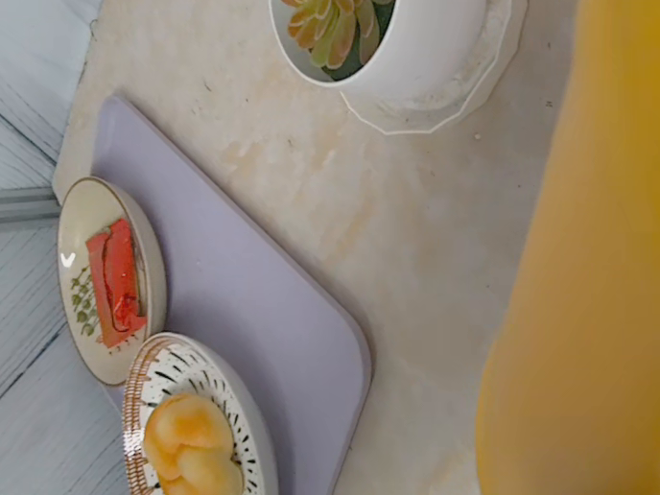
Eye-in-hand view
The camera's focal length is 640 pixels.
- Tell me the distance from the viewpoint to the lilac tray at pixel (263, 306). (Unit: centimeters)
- About 46 cm.
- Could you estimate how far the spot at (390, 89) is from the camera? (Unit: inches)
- About 11 in.
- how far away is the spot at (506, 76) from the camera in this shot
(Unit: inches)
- About 12 in.
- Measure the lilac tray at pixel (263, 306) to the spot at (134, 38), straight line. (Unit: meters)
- About 0.25 m.
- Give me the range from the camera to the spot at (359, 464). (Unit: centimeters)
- About 41 cm.
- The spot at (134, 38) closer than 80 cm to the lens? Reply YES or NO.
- YES.
